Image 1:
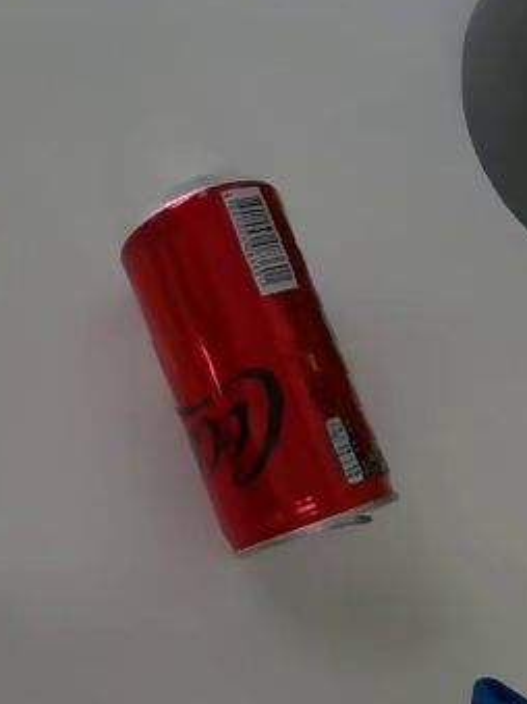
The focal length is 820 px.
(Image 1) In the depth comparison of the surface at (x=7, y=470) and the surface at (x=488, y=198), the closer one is the surface at (x=7, y=470).
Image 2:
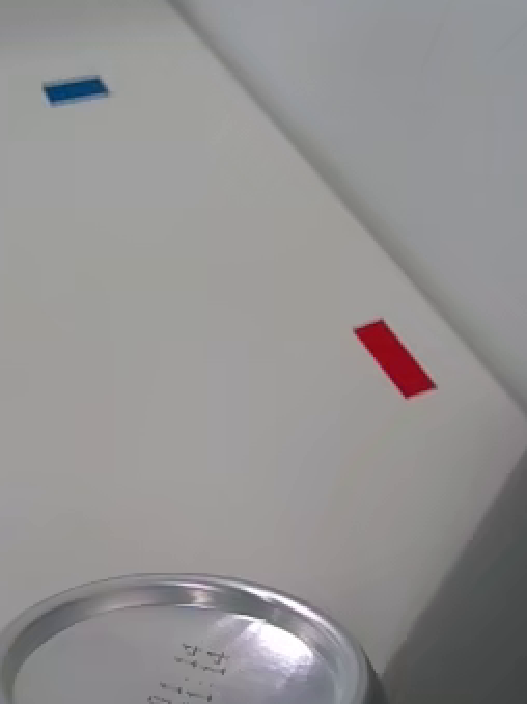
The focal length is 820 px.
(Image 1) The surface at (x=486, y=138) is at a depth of 0.328 meters.
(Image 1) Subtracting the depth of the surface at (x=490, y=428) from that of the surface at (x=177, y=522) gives -0.043 meters.
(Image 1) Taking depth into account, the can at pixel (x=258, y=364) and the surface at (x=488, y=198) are 0.148 meters apart.
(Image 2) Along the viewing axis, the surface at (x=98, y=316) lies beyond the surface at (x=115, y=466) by 0.053 meters.
